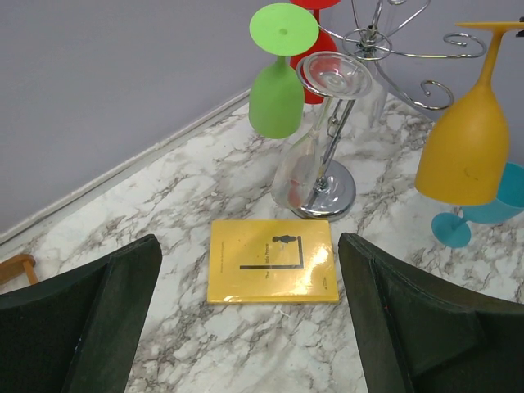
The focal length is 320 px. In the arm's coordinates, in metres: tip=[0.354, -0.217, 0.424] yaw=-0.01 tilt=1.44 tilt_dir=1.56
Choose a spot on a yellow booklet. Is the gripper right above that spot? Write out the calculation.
Yellow booklet: at (264, 261)
Where the gripper would land: (249, 354)
Offset right in the picture ~ 0.024 m
Offset up in the picture ~ 0.144 m
Picture right, in the arm's axes = (cos(yaw), sin(yaw)) = (cos(-0.01), sin(-0.01)) = (1.000, -0.010)
Picture up, in the arm's axes = (-sin(yaw), cos(yaw)) = (0.010, 1.000)
Move = offset right * picture right + offset up * picture up = 0.024 * (1.000, -0.010) + 0.144 * (0.010, 1.000) = (0.025, 0.144) m
Target = tip + move = (0.354, -0.217) + (0.025, 0.144) = (0.379, -0.073) m
Distance to move = sqrt(0.025**2 + 0.144**2) = 0.146 m
Lined up (within 0.02 m)? 0.146 >= 0.02, so no
